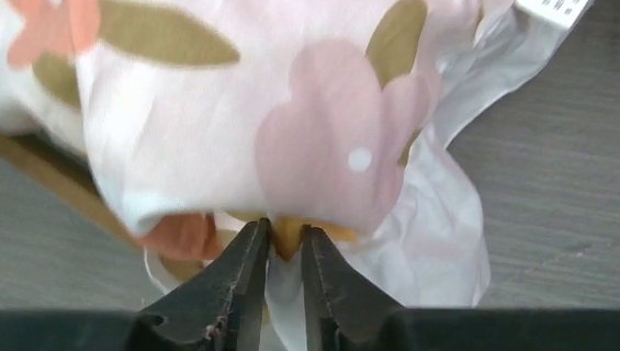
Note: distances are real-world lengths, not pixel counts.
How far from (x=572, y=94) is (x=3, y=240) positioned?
38.0cm

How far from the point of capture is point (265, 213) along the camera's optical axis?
0.433 ft

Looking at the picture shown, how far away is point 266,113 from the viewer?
0.405 feet

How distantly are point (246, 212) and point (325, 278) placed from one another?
0.128 feet

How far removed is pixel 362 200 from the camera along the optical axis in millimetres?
142

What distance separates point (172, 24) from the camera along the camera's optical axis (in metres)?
0.119

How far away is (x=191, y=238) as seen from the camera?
0.161m

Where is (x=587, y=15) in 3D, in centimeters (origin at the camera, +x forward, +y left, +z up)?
(30.0, -17.2, 9.9)

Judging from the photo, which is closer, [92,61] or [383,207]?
[92,61]

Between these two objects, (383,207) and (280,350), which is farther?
(280,350)

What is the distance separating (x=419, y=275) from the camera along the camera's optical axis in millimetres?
178

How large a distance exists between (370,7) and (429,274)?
100 mm

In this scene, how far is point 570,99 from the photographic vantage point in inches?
11.52

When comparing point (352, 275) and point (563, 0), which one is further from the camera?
point (563, 0)

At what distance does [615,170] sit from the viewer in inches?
11.11

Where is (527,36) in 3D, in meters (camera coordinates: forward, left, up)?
(0.212, -0.095, 0.061)

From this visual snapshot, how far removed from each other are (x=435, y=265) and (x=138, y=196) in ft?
0.372
